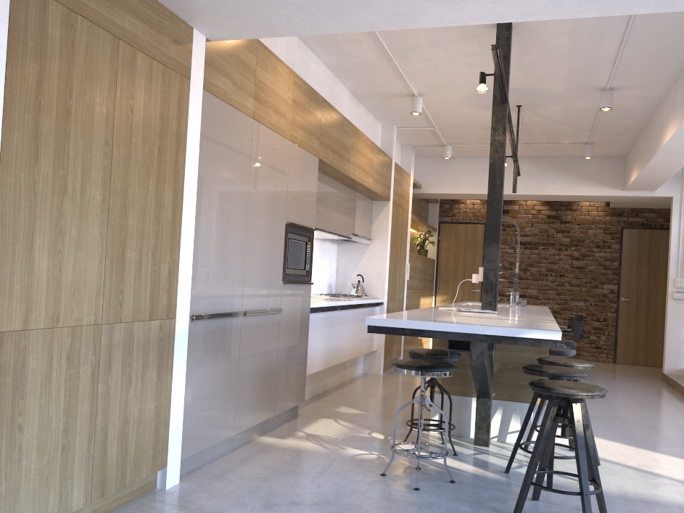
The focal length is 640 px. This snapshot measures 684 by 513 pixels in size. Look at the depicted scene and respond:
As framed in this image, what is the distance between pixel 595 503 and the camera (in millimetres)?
3276

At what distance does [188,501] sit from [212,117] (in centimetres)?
191

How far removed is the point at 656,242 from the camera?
990 cm

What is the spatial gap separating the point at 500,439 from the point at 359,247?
342cm

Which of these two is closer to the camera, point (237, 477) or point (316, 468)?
point (237, 477)

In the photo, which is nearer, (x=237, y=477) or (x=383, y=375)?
(x=237, y=477)

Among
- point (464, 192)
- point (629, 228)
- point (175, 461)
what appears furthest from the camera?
point (629, 228)

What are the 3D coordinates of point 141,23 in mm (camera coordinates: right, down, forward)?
(-855, -993, 2757)

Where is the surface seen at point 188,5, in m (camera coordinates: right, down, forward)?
(-0.69, -1.12, 2.89)

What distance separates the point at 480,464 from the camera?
3.87 meters

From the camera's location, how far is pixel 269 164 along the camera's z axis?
4.10 meters

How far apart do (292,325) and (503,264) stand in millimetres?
6669

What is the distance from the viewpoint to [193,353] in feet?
10.8

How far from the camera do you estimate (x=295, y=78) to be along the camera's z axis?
4459mm

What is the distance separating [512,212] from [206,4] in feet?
27.6

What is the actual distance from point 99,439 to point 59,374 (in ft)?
1.26

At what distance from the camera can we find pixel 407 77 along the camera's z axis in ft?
18.6

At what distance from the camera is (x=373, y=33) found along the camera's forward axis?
4.73 metres

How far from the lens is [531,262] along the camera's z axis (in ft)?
34.2

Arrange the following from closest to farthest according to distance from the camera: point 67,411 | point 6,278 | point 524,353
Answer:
point 6,278 → point 67,411 → point 524,353

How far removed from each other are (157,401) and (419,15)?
6.96 feet

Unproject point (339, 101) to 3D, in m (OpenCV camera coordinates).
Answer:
(-0.03, -1.41, 5.90)

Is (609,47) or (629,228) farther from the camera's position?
(629,228)
